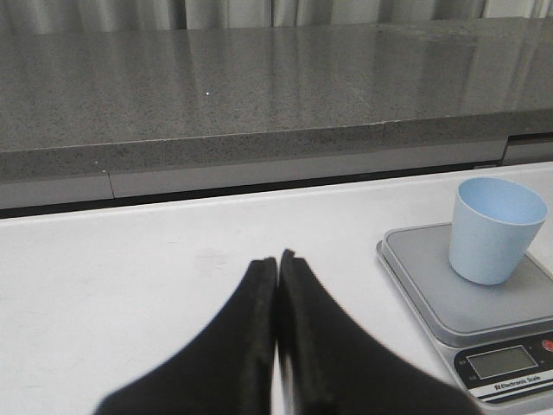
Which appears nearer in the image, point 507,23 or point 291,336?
point 291,336

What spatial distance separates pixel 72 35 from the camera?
98.4cm

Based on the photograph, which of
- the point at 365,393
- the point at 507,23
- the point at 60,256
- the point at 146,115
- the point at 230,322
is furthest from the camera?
the point at 507,23

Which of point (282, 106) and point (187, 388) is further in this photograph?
point (282, 106)

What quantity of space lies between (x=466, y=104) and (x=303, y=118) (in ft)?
0.822

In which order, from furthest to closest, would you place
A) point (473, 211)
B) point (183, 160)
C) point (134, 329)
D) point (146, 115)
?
point (146, 115), point (183, 160), point (134, 329), point (473, 211)

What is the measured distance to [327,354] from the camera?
7.1cm

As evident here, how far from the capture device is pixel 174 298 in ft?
1.450

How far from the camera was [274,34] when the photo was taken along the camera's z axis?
100.8cm

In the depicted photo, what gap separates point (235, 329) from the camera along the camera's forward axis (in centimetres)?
8.1

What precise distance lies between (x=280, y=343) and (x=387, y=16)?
1.193 meters

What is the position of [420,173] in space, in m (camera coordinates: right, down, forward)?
(0.223, -0.023, 0.663)

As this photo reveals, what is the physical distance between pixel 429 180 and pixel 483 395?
36.1 cm

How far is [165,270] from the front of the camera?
477mm

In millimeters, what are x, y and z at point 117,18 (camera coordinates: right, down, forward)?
(-375, -397, 1001)

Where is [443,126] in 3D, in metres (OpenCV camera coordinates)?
(0.237, -0.088, 0.606)

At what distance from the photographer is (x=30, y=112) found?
1.983 ft

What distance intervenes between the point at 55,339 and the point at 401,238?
362 millimetres

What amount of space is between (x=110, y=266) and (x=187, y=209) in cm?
13.0

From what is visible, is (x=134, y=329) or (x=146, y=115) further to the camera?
(x=146, y=115)

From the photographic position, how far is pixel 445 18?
116.7 cm

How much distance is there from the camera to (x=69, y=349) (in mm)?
390

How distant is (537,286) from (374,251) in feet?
0.545
